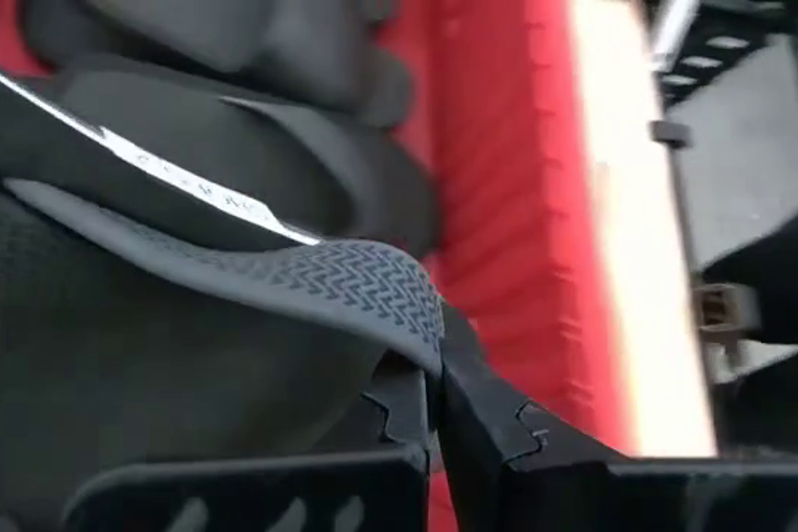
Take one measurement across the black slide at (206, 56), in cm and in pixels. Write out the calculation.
Real size ≈ 30.9 cm
Edge pixels: (31, 49), (403, 65)
Size in pixels = sqrt((403 - 31)^2 + (65 - 49)^2) = 372 px
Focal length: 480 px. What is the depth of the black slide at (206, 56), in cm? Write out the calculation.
Depth = focal length * real size / size in pixels = 480 * 30.9 / 372 = 39.9 cm
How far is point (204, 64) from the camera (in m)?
0.344
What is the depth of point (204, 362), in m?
0.123
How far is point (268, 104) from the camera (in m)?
0.334
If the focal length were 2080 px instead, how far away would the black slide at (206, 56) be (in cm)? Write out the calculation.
Depth = focal length * real size / size in pixels = 2080 * 30.9 / 372 = 172.8 cm
